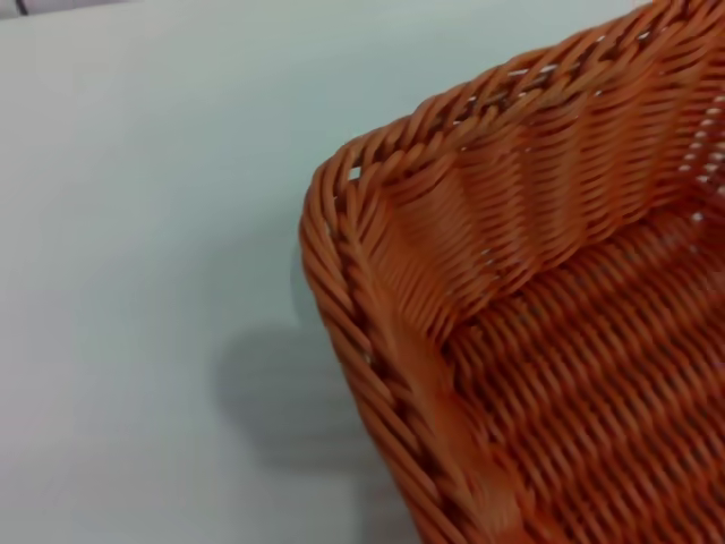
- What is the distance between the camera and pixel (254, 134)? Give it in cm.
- 31.1cm.
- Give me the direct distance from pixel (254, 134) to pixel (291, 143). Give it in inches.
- 0.7in.
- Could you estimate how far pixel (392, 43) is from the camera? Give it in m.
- 0.339m.
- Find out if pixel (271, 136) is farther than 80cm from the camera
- Nope.
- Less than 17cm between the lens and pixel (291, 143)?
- Nope.
